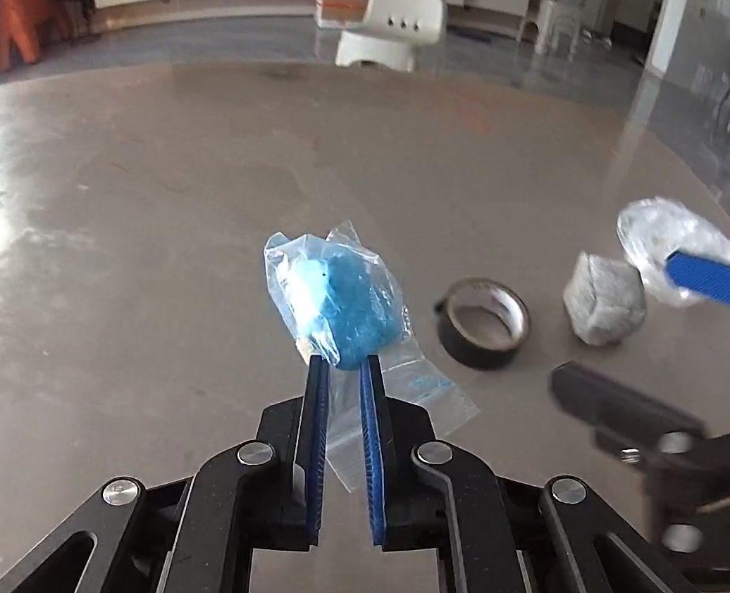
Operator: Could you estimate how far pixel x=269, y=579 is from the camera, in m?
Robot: The depth is 0.139 metres.
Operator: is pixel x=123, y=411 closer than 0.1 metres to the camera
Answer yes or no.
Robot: no
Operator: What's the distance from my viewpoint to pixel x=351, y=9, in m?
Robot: Maybe 2.055 metres.
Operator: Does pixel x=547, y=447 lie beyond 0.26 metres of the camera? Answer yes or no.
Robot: no
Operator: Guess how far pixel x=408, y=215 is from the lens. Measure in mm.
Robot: Roughly 297 millimetres from the viewpoint.
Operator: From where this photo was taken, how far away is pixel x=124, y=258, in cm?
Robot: Approximately 24.3 centimetres.
